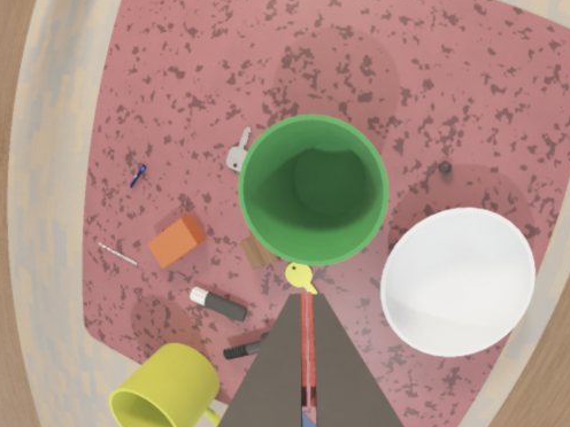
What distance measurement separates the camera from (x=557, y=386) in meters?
0.91

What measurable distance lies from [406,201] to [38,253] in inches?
17.63

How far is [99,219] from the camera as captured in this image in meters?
0.35

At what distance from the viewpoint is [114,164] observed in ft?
1.10

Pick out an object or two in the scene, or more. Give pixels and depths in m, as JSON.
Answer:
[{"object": "key", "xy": [300, 277], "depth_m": 0.301}, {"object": "plug", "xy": [220, 304], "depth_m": 0.319}, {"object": "cup", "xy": [313, 189], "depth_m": 0.283}, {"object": "cube", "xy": [257, 253], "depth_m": 0.283}, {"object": "bowl", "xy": [457, 281], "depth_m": 0.266}, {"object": "nut", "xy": [449, 169], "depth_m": 0.251}]

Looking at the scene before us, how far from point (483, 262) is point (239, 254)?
206 millimetres

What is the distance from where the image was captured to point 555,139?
0.23 m

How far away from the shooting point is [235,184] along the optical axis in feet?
1.00

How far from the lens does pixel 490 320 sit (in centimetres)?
25.0

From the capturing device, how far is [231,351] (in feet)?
1.05

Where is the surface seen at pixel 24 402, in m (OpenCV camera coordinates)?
(-1.829, 1.326, 1.827)

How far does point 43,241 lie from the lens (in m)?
0.40

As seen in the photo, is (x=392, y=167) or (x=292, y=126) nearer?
(x=292, y=126)

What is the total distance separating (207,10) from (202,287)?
10.03 inches

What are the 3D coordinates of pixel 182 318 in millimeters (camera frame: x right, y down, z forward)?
(-105, 107, 349)

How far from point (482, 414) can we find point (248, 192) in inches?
12.46
